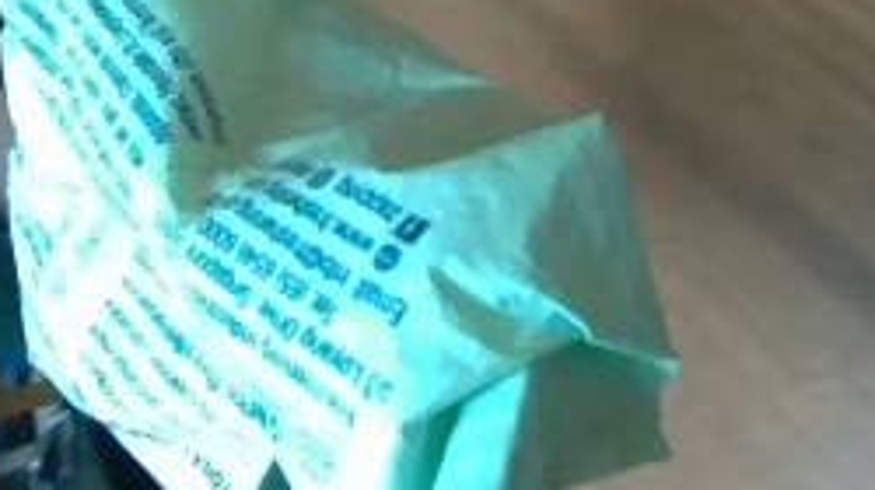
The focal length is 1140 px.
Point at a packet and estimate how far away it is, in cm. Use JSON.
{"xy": [274, 243], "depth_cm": 8.6}
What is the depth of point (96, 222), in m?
0.102
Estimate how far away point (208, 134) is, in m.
0.096
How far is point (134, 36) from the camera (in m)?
0.103
